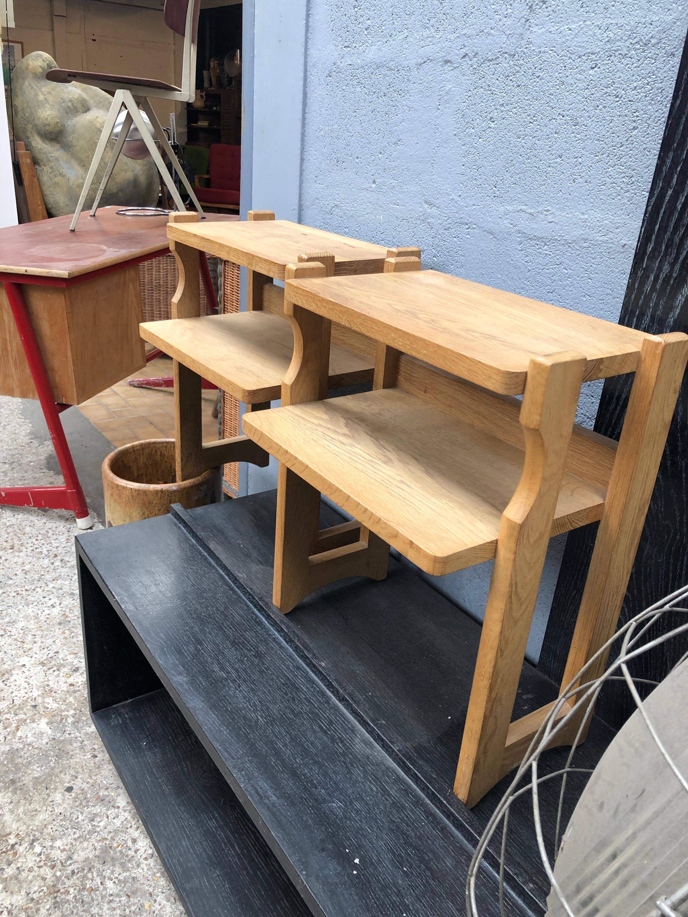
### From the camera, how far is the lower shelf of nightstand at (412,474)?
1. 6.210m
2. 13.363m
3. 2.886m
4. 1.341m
4

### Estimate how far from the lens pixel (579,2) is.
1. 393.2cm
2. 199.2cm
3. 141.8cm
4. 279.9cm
3

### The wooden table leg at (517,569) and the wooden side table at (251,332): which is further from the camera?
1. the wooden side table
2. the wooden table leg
1

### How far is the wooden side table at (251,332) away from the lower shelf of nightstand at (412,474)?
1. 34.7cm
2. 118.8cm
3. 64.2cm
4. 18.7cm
3

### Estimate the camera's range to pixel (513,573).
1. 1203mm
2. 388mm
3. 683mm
1

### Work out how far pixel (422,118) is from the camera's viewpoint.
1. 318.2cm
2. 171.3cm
2

